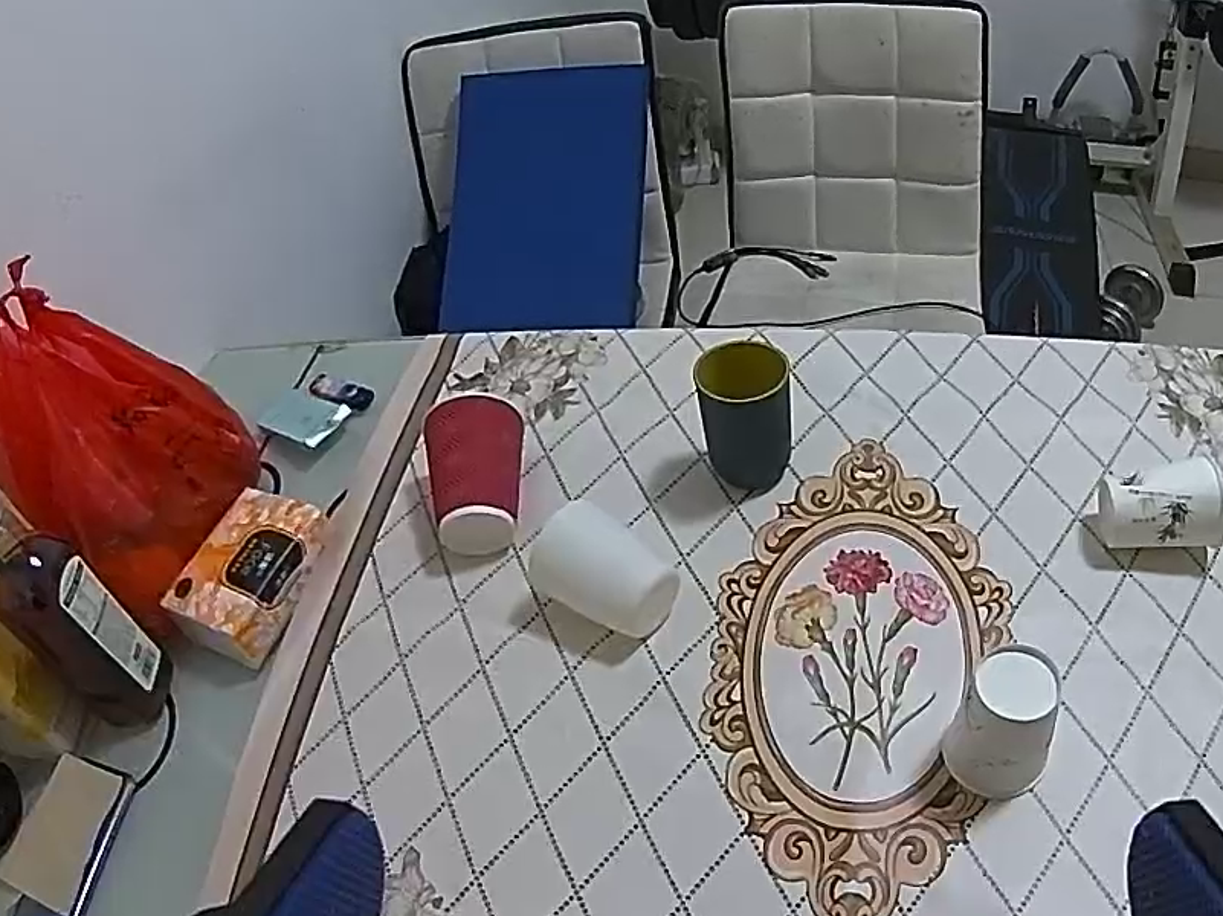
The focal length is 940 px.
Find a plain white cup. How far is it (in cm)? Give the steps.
Location: (600, 571)
Edge pixels: (539, 531), (663, 623)
Span in the image = √((663 - 539)² + (623 - 531)²) = 154 px
Actual span ≈ 10.7 cm
Depth = focal length · actual span / span in the image = 940 · 10.7 / 154 = 65.3 cm
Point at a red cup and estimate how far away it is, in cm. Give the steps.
Location: (471, 472)
Edge pixels: (424, 471), (522, 477)
Span in the image = √((522 - 424)² + (477 - 471)²) = 98 px
Actual span ≈ 7.8 cm
Depth = focal length · actual span / span in the image = 940 · 7.8 / 98 = 74.8 cm
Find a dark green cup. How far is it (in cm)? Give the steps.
Location: (742, 409)
Edge pixels: (735, 341), (764, 492)
Span in the image = √((764 - 735)² + (492 - 341)²) = 154 px
Actual span ≈ 12.0 cm
Depth = focal length · actual span / span in the image = 940 · 12.0 / 154 = 73.2 cm
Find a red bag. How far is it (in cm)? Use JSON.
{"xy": [93, 454], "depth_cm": 62.6}
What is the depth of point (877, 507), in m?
0.725
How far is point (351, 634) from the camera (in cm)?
68.3
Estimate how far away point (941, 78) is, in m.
1.245
